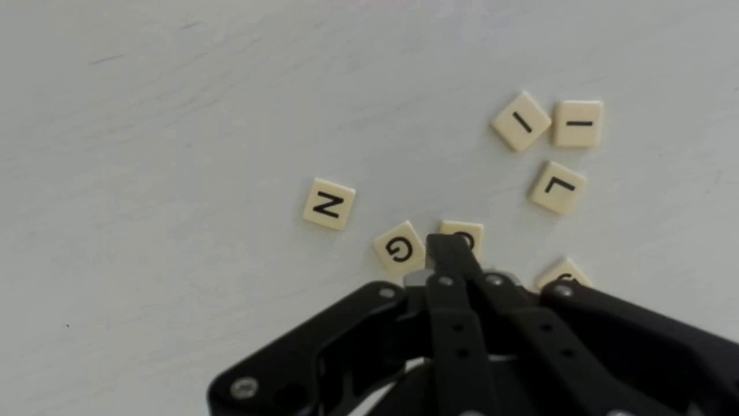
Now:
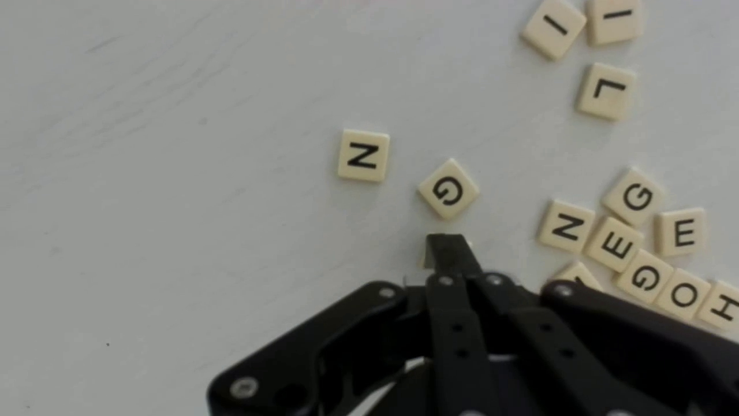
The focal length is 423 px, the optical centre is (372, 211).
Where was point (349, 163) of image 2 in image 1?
[314, 209]
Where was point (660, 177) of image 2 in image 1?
[590, 269]
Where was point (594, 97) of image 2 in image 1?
[546, 191]
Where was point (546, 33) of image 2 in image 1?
[513, 127]
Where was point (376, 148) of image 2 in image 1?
[341, 200]
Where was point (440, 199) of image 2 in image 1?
[391, 255]
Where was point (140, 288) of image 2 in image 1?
[105, 285]
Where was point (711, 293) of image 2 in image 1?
hidden
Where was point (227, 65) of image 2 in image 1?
[217, 101]
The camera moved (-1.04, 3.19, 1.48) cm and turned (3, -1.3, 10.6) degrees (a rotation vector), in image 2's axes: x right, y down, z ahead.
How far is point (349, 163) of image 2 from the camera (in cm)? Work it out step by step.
Same point in image 1: (314, 209)
Lens distortion: small
With the camera's turn undone = (314, 209) rotated by (-3, 1.3, -10.6) degrees = (326, 241)
Disparity in y = 241 - 163 = 78 px
Pixels from centre = 241 - 211 = 30 px
Depth = (focal length * move down - pixels from centre * move ahead) / disparity = (423 * 3.19 - 30 * 1.48) / 78 = (1349.37 - 44.4) / 78 = 1304.97 / 78 = 16.7 cm
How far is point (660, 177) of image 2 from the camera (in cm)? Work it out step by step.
Same point in image 1: (590, 269)
Lens distortion: small
With the camera's turn undone = (590, 269) rotated by (-3, 1.3, -10.6) degrees = (613, 250)
Disparity in y = 250 - 177 = 73 px
Pixels from centre = 250 - 211 = 39 px
Depth = (focal length * move down - pixels from centre * move ahead) / disparity = (423 * 3.19 - 39 * 1.48) / 73 = (1349.37 - 57.72) / 73 = 1291.65 / 73 = 17.7 cm
